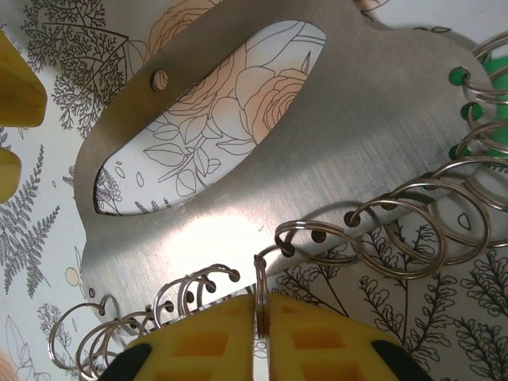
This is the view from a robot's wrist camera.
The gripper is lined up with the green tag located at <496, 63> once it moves 54 mm right and 68 mm up.
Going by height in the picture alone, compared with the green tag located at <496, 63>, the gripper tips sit lower.
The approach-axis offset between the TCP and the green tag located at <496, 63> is 6 mm.
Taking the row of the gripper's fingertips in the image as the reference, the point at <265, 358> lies below it.
